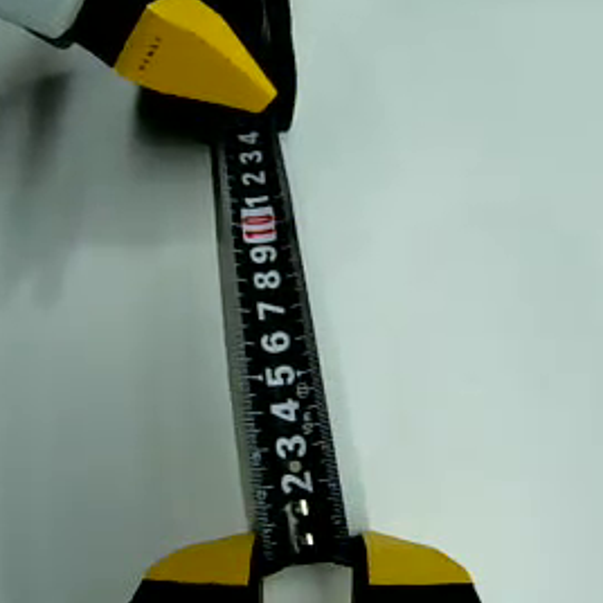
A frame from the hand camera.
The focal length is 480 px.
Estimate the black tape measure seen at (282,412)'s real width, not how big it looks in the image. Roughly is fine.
1 inch
